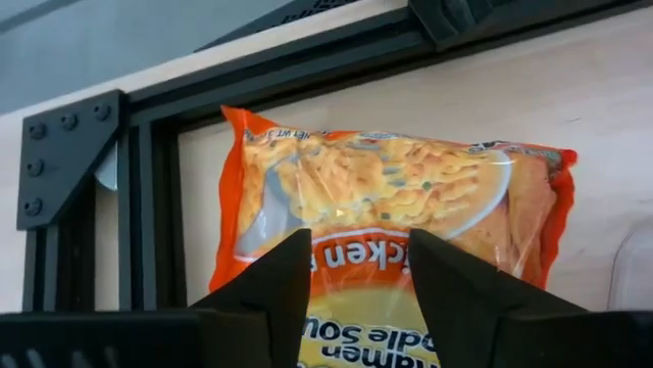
> Give me the depth of the spot at [438, 95]. Give it in mm. Roughly is fine. Digits only.
143
> How far is the spot at [418, 318] from where the picture was taken in mm? Roughly is fine. Digits only.
104
> So how far is the spot at [438, 95] from the spot at [103, 217] in mm? Roughly is fine. Digits only.
178
> Next, the distance between the spot at [54, 305] and the spot at [601, 65]. Give it in mm. Roughly is fine. Digits only.
259
> I need to know which of the spot at [357, 234] and the spot at [601, 65] is farther from the camera.
spot at [601, 65]
> If I'm looking through this camera, how far away is the spot at [54, 305] in mm? Roughly is fine. Digits only.
153
> distance from camera to the spot at [504, 58] in mm? Roughly is fine. Digits only.
140
